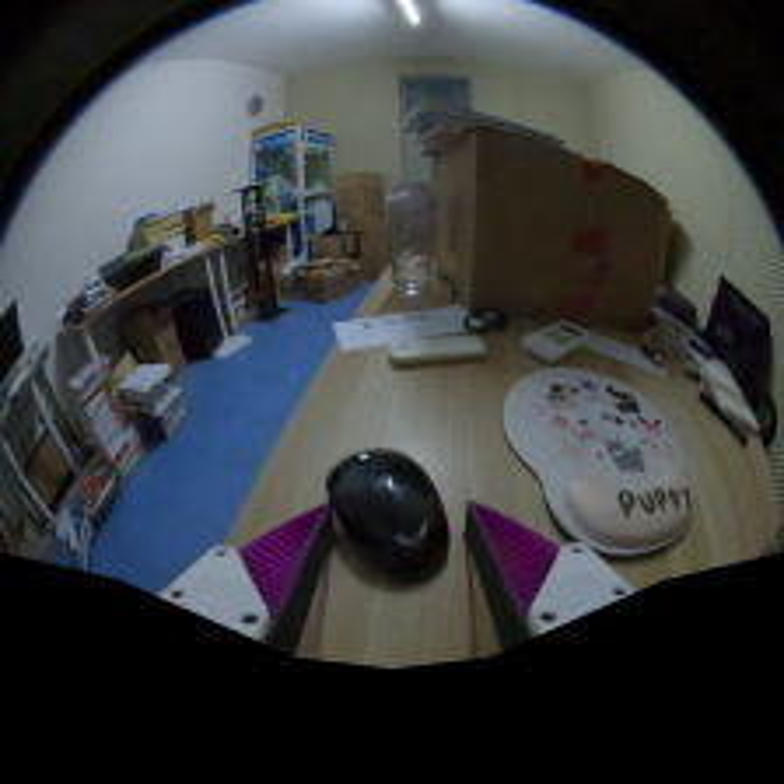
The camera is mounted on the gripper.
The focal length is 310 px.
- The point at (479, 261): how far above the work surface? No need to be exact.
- It's 94mm up.
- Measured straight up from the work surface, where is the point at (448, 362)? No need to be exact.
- Its height is 0mm.
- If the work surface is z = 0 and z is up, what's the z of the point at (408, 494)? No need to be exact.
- Its height is 40mm.
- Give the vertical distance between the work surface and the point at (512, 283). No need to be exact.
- Its height is 62mm.
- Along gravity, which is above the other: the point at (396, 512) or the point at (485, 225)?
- The point at (485, 225) is higher.
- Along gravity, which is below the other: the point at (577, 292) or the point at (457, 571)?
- The point at (457, 571) is lower.
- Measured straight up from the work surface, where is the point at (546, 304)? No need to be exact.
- Its height is 30mm.
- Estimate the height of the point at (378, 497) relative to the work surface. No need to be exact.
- It's 41mm up.
